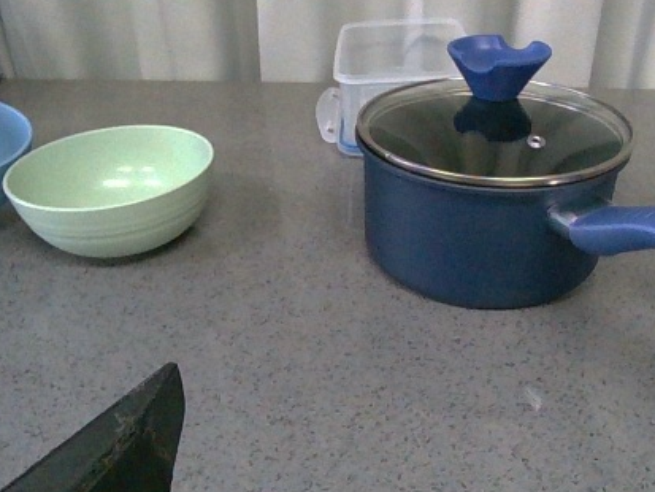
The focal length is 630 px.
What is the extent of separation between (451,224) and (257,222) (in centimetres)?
17.8

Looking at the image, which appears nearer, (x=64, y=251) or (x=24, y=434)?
(x=24, y=434)

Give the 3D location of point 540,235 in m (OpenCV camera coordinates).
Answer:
(0.118, -0.006, 0.343)

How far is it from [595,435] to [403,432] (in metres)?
0.09

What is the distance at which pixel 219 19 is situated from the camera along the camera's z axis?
762mm

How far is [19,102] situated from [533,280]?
0.63 metres

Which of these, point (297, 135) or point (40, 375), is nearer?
point (40, 375)

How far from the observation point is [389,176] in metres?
0.37

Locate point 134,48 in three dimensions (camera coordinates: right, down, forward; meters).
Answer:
(-0.236, -0.242, 0.790)

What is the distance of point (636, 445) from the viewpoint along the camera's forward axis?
28.7 centimetres

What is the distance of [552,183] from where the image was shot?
0.33 m

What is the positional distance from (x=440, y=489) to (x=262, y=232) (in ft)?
0.81

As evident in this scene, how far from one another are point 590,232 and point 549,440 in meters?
0.10

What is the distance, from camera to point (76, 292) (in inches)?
16.34

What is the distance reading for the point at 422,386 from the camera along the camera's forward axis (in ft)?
1.07

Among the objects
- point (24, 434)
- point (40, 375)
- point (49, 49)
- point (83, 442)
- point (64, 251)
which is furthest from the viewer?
point (49, 49)

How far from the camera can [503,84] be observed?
14.37 inches

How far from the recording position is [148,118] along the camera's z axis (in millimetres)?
684

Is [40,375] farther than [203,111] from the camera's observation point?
No

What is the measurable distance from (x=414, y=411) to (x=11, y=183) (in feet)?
0.99

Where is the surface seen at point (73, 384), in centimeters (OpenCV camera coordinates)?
(-13.3, 7.3, 34.4)

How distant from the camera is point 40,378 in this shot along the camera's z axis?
1.149ft

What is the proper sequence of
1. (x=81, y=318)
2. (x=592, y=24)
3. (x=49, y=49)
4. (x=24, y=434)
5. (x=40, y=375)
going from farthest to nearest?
(x=49, y=49)
(x=592, y=24)
(x=81, y=318)
(x=40, y=375)
(x=24, y=434)
